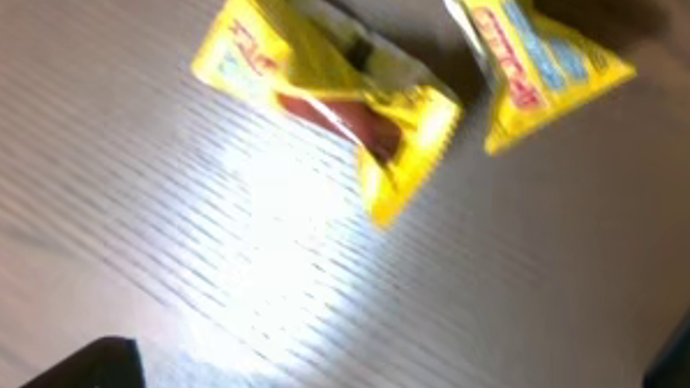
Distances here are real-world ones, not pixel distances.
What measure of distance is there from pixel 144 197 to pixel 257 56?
0.099 meters

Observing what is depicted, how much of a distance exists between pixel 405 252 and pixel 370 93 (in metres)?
0.082

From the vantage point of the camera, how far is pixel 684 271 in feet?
0.929

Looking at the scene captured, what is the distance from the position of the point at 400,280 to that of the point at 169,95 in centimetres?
12.2

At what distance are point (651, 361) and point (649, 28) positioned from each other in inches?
5.23

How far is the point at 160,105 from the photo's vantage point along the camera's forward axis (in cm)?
31.5

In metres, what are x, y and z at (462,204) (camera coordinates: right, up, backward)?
(0.047, -0.004, -0.297)

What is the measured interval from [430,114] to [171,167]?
0.125m

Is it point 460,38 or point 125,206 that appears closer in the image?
point 460,38

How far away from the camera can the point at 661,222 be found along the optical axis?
27.9 cm

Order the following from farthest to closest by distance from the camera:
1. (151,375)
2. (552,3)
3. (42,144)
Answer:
(151,375) > (42,144) > (552,3)

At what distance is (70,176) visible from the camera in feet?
1.106

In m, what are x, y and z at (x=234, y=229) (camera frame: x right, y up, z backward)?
(-0.046, -0.014, -0.325)

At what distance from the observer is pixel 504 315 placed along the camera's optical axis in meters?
0.308

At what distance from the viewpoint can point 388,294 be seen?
1.041 feet

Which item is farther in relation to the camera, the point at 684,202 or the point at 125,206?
the point at 125,206

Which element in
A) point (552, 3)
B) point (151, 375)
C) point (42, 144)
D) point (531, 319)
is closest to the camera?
point (552, 3)

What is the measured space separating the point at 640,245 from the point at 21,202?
0.265 metres

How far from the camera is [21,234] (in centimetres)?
35.3

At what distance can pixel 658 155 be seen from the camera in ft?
0.891

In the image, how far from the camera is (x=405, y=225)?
30.5 cm

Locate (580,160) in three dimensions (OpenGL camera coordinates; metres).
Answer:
(0.090, 0.013, -0.279)

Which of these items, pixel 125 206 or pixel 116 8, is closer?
pixel 116 8
